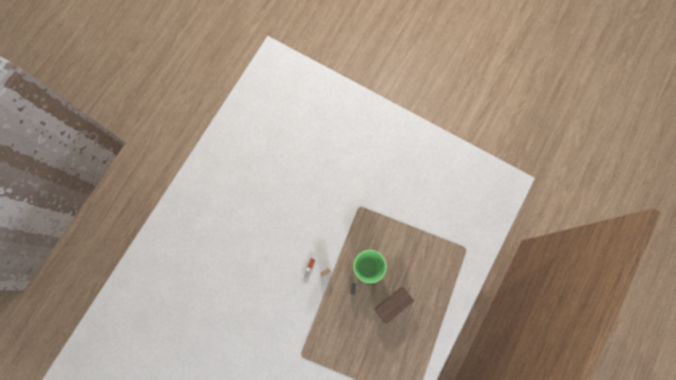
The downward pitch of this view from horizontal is 78 degrees.
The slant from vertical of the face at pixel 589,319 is 0 degrees.
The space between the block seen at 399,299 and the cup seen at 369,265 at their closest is 5.2 cm.
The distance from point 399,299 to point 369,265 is 12.0 cm.
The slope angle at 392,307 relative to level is 1 degree.
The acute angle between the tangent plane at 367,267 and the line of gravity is 90 degrees.
